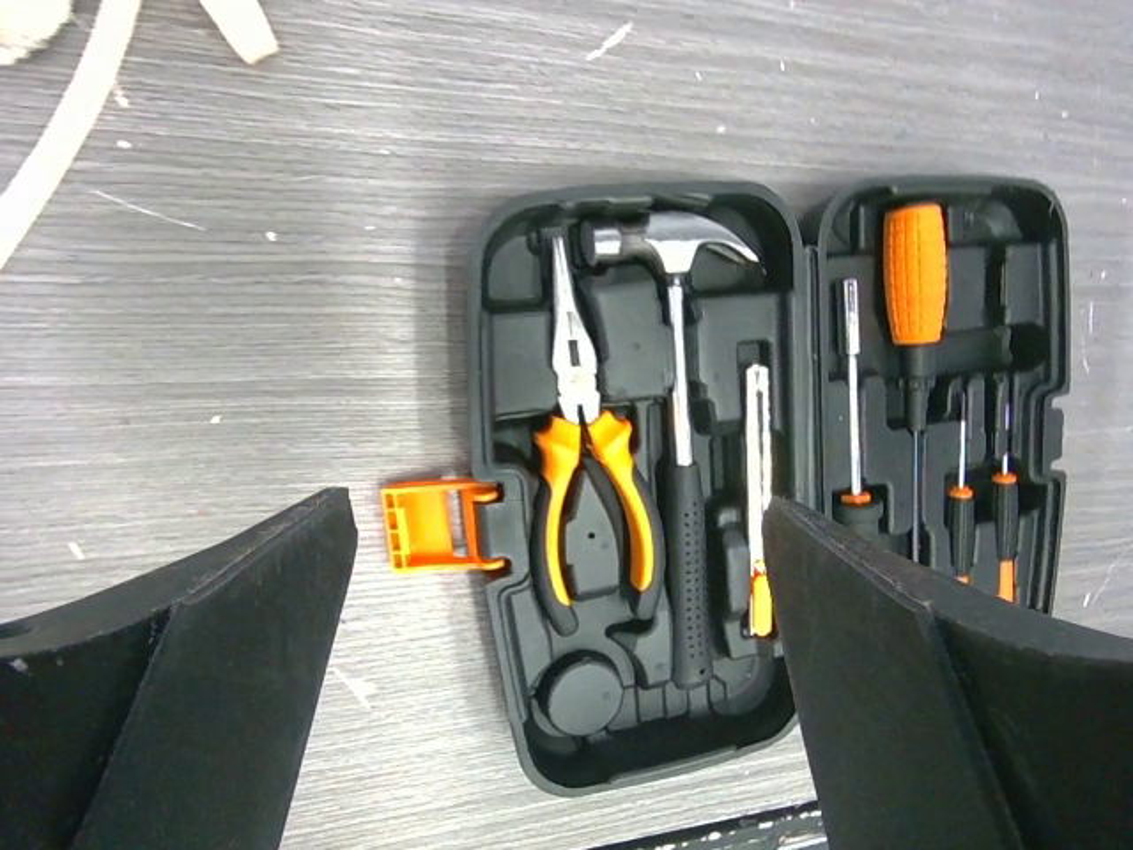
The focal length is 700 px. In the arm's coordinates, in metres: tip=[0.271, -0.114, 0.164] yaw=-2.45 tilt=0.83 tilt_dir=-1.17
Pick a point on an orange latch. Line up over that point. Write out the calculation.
Orange latch: pixel (422, 512)
Where the gripper would land: (450, 434)
Error right in the picture ~ -0.013 m
Error up in the picture ~ -0.032 m
Picture right, in the arm's axes = (cos(yaw), sin(yaw)) = (cos(-2.45), sin(-2.45)) = (-0.770, -0.638)
Picture up, in the arm's axes = (-sin(yaw), cos(yaw)) = (0.638, -0.770)
Move = error right * picture right + error up * picture up = -0.013 * (-0.770, -0.638) + (-0.032) * (0.638, -0.770) = (-0.010, 0.033) m
Goal = tip + move = (0.271, -0.114) + (-0.010, 0.033) = (0.261, -0.081) m
Length of the move = sqrt((-0.010)**2 + 0.033**2) = 0.034 m
Lined up to begin with (within 0.02 m)? 0.034 >= 0.02, so no
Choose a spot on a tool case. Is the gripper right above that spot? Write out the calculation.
Tool case: pixel (599, 716)
Where the gripper would land: (450, 434)
Error right in the picture ~ 0.063 m
Error up in the picture ~ -0.126 m
Picture right, in the arm's axes = (cos(yaw), sin(yaw)) = (cos(-2.45), sin(-2.45)) = (-0.770, -0.638)
Picture up, in the arm's axes = (-sin(yaw), cos(yaw)) = (0.638, -0.770)
Move = error right * picture right + error up * picture up = 0.063 * (-0.770, -0.638) + (-0.126) * (0.638, -0.770) = (-0.129, 0.057) m
Goal = tip + move = (0.271, -0.114) + (-0.129, 0.057) = (0.142, -0.057) m
Length of the move = sqrt((-0.129)**2 + 0.057**2) = 0.141 m
Lined up (within 0.02 m)? 0.141 >= 0.02, so no
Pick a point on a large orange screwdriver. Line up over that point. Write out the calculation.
Large orange screwdriver: pixel (914, 229)
Where the gripper would land: (450, 434)
Error right in the picture ~ 0.201 m
Error up in the picture ~ 0.093 m
Picture right, in the arm's axes = (cos(yaw), sin(yaw)) = (cos(-2.45), sin(-2.45)) = (-0.770, -0.638)
Picture up, in the arm's axes = (-sin(yaw), cos(yaw)) = (0.638, -0.770)
Move = error right * picture right + error up * picture up = 0.201 * (-0.770, -0.638) + 0.093 * (0.638, -0.770) = (-0.095, -0.200) m
Goal = tip + move = (0.271, -0.114) + (-0.095, -0.200) = (0.176, -0.314) m
Length of the move = sqrt((-0.095)**2 + (-0.200)**2) = 0.221 m
Lined up to begin with (within 0.02 m)? 0.221 >= 0.02, so no
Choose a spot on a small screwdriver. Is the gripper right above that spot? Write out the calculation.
Small screwdriver: pixel (855, 509)
Where the gripper would land: (450, 434)
Error right in the picture ~ 0.183 m
Error up in the picture ~ -0.035 m
Picture right, in the arm's axes = (cos(yaw), sin(yaw)) = (cos(-2.45), sin(-2.45)) = (-0.770, -0.638)
Picture up, in the arm's axes = (-sin(yaw), cos(yaw)) = (0.638, -0.770)
Move = error right * picture right + error up * picture up = 0.183 * (-0.770, -0.638) + (-0.035) * (0.638, -0.770) = (-0.163, -0.090) m
Goal = tip + move = (0.271, -0.114) + (-0.163, -0.090) = (0.108, -0.204) m
Length of the move = sqrt((-0.163)**2 + (-0.090)**2) = 0.186 m
Lined up (within 0.02 m)? 0.186 >= 0.02, so no
